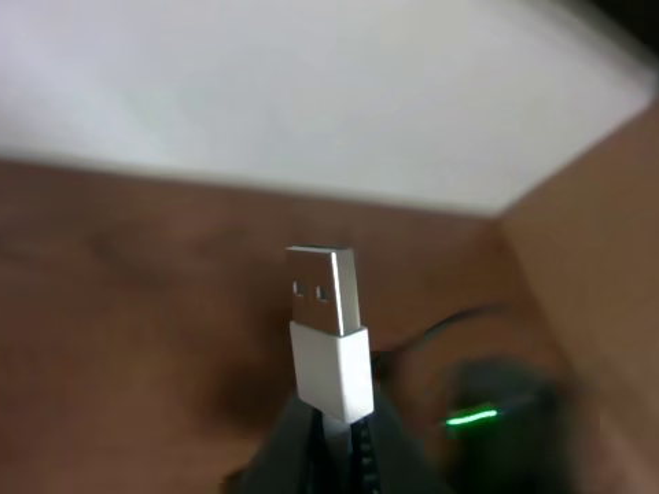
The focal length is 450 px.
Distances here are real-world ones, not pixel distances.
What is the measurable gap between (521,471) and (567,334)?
2.396 feet

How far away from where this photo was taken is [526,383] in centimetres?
23.7

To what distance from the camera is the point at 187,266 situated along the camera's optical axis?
1.662 feet

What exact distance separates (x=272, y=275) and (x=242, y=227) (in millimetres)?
74

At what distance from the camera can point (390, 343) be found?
617 millimetres

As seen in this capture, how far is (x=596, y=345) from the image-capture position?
81.2 cm

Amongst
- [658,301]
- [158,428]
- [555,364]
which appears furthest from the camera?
[555,364]

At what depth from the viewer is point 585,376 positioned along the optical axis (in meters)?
0.82

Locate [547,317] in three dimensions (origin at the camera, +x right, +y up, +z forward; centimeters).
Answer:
(43.9, -14.2, 88.4)

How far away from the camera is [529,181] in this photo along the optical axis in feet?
2.94

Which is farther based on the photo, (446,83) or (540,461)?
(446,83)

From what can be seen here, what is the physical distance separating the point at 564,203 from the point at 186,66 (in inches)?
29.24

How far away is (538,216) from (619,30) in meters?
0.40

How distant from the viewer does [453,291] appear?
2.486ft

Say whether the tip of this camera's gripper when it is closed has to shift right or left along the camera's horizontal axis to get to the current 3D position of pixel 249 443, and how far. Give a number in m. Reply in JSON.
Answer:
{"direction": "left", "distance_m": 0.081}

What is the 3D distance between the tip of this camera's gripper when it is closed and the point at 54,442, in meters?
0.37

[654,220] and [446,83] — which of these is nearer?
[446,83]

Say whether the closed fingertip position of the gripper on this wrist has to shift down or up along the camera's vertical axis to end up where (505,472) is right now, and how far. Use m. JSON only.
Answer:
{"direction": "down", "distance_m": 0.084}

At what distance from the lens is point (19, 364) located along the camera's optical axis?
1.234ft

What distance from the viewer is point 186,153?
533mm

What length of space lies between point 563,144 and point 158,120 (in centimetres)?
68.7

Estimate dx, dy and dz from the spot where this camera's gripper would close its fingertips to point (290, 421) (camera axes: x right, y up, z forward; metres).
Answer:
(-0.008, 0.005, -0.021)

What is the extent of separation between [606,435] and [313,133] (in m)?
0.75

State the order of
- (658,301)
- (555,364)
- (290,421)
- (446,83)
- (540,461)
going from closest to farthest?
(290,421) < (540,461) < (446,83) < (658,301) < (555,364)

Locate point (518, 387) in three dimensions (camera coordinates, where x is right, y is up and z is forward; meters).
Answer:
(0.100, -0.074, 0.232)

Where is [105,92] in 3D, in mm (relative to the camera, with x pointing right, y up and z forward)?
(-213, 147, 426)

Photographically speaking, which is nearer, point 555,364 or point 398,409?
point 398,409
